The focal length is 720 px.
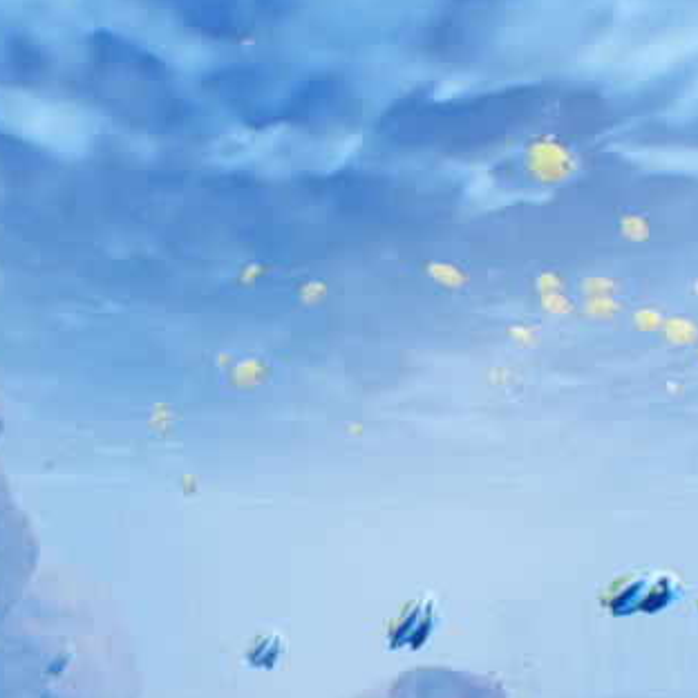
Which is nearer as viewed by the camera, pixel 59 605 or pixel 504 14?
pixel 504 14

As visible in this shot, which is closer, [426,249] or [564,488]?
[426,249]

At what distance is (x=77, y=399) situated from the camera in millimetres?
27712

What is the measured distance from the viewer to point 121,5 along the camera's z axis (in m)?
10.8

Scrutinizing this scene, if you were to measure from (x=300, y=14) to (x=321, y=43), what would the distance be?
55 cm

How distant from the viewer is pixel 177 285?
1846 centimetres

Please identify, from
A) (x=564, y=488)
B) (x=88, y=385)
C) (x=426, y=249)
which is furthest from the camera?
(x=564, y=488)

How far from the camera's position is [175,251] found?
16.9 meters

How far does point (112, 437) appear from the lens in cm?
3316

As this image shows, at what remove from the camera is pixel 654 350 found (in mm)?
21446

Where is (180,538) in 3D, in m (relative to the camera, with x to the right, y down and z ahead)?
(-12.16, 13.77, 50.11)

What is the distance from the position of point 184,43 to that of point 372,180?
4160 millimetres

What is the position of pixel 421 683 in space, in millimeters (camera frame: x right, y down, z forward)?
(1169, 5358, 10635)

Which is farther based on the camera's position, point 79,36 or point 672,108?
point 672,108

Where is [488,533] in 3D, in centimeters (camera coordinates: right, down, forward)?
(1294, 1719, 6379)

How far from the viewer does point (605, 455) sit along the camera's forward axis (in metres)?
33.9

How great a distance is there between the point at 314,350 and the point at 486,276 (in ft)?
21.8

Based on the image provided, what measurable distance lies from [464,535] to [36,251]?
183 ft

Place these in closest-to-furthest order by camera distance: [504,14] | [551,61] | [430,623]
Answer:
[430,623]
[504,14]
[551,61]

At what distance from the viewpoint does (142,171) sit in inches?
558

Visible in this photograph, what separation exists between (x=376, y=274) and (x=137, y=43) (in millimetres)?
7666

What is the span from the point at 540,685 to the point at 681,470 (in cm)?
2316

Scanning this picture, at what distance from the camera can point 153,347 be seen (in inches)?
884
